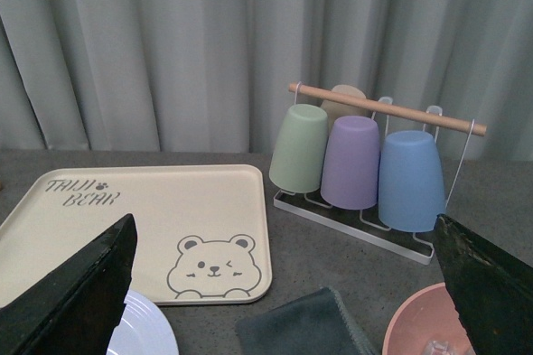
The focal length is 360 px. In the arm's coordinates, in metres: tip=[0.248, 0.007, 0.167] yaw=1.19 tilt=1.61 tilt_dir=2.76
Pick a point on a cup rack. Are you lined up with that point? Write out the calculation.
Cup rack: pixel (356, 231)
Going straight down, the gripper lands: below the image
Error right in the image ~ 0.135 m
Error up in the image ~ 0.308 m
Image right, in the arm's axes = (cos(yaw), sin(yaw)) = (cos(1.19), sin(1.19)) = (0.372, 0.928)
Image up, in the arm's axes = (-sin(yaw), cos(yaw)) = (-0.928, 0.372)
Move = error right * image right + error up * image up = 0.135 * (0.372, 0.928) + 0.308 * (-0.928, 0.372) = (-0.236, 0.240) m
New position = tip + move = (0.248, 0.007) + (-0.236, 0.240) = (0.012, 0.247) m
Distance to move = sqrt((-0.236)**2 + 0.240**2) = 0.337 m
Lined up (within 0.02 m)? 0.337 >= 0.02, so no
